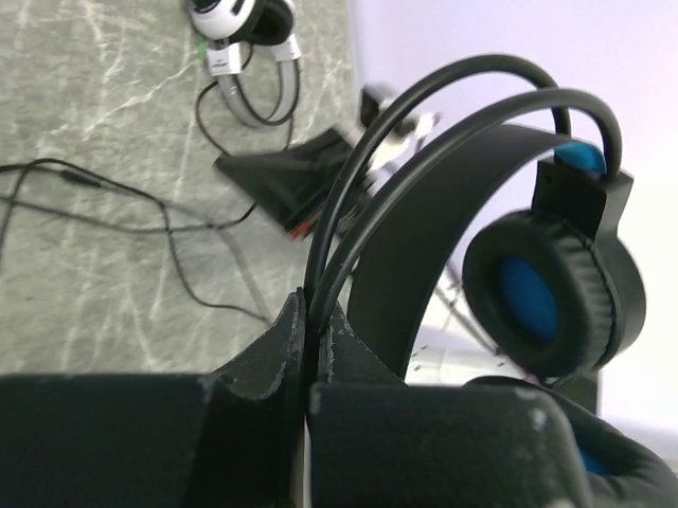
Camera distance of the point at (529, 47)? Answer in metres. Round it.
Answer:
It's roughly 0.71 m from the lens.
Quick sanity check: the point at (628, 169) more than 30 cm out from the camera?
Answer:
Yes
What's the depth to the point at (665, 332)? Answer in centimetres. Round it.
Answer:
68 cm, roughly.
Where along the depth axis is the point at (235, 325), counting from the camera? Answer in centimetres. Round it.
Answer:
57 cm from the camera.
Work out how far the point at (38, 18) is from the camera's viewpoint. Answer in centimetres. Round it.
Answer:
I'd say 39 cm.
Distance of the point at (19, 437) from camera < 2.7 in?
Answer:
Yes
